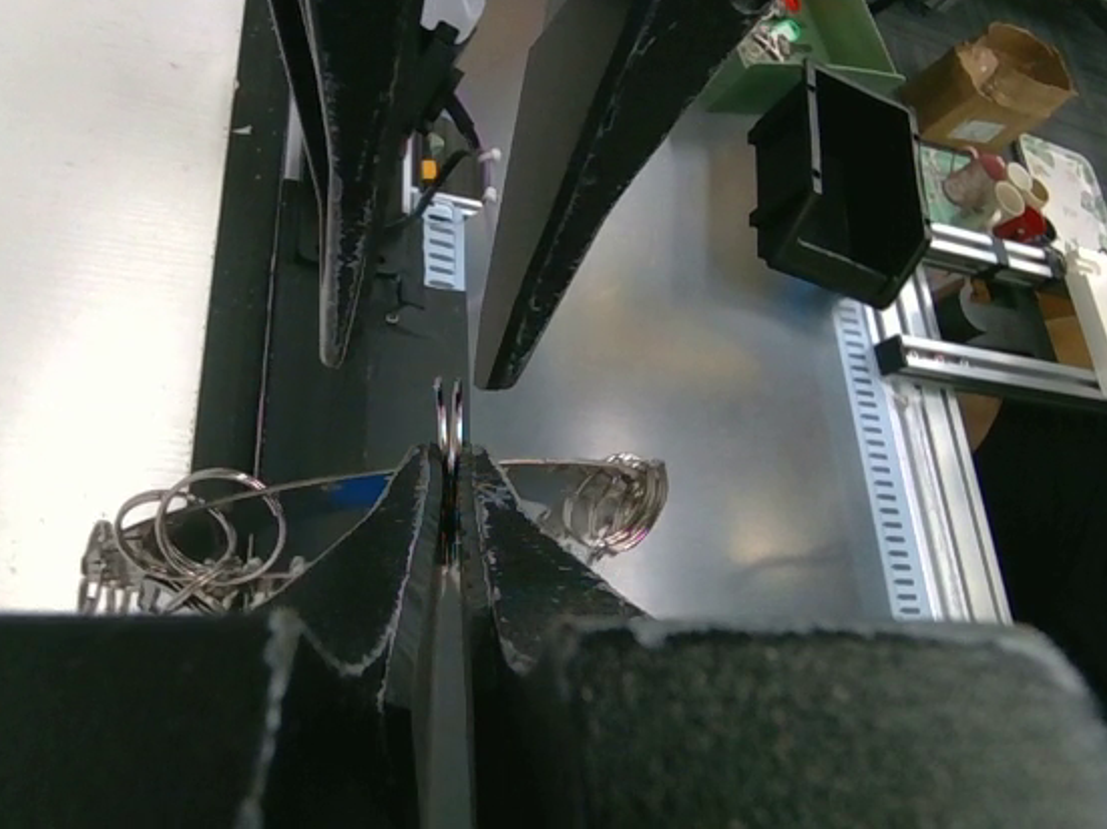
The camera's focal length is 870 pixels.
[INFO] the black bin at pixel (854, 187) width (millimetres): 155
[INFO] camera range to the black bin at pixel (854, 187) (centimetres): 78.0
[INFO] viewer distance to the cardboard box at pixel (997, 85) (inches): 93.9
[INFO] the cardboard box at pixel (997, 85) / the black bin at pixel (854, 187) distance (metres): 2.045
